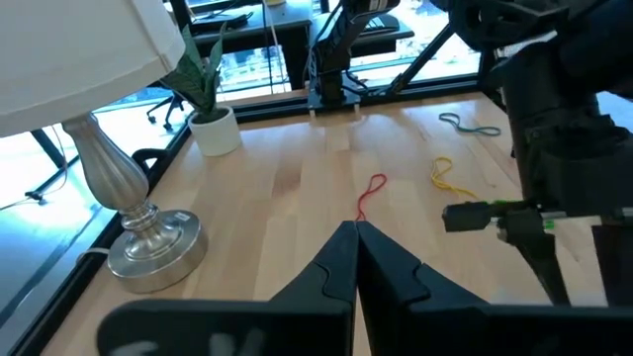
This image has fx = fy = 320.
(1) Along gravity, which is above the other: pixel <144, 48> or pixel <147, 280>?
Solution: Pixel <144, 48> is higher.
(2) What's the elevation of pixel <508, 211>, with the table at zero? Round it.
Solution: It's 14 cm up.
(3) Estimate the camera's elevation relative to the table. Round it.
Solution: It's 32 cm up.
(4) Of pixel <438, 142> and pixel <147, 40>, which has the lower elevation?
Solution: Pixel <438, 142> is lower.
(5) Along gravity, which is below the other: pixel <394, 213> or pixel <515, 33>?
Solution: It's pixel <394, 213>.
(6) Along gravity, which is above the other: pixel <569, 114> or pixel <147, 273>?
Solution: It's pixel <569, 114>.
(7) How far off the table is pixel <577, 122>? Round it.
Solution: It's 20 cm up.
